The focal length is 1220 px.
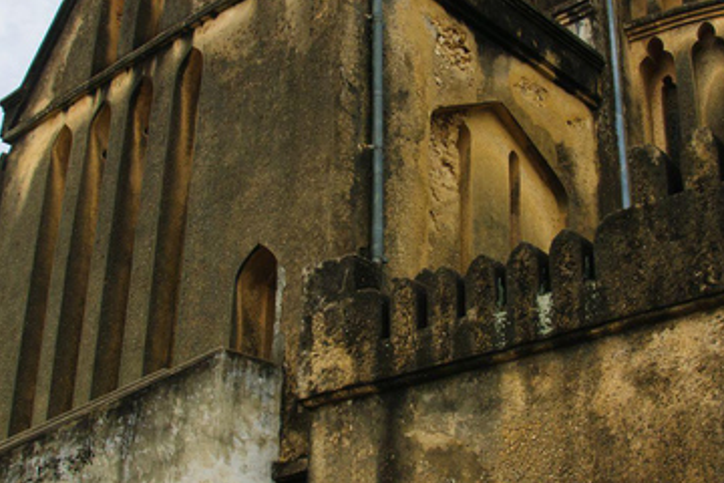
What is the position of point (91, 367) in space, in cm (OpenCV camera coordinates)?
(-221, 103, 1003)

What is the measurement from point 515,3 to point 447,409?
4975 millimetres

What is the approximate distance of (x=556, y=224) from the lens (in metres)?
10.7

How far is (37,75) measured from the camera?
12.5 meters

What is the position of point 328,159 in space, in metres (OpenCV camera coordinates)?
(-0.23, -0.56, 8.31)

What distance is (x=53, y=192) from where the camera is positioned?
11.7 m

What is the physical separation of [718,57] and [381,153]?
228 inches

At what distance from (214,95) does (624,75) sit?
15.7 ft

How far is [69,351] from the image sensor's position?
35.1ft

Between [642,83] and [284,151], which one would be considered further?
[642,83]

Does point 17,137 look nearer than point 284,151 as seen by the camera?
No

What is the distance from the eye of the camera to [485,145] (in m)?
9.83

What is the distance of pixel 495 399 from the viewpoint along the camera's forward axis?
21.5 feet

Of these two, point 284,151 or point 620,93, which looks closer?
point 284,151

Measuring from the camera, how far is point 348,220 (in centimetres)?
821

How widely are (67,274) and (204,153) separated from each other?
2131 mm

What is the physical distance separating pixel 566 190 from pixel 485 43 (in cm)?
150

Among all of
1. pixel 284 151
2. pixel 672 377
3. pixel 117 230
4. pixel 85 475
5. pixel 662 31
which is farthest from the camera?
pixel 662 31

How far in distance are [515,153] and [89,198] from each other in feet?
12.9

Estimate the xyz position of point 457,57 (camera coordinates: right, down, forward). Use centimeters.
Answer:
(77, -149, 977)

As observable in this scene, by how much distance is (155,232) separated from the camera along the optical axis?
9879 mm

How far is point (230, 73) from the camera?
9.72 m

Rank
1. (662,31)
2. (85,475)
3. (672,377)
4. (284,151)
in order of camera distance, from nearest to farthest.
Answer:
(672,377)
(85,475)
(284,151)
(662,31)
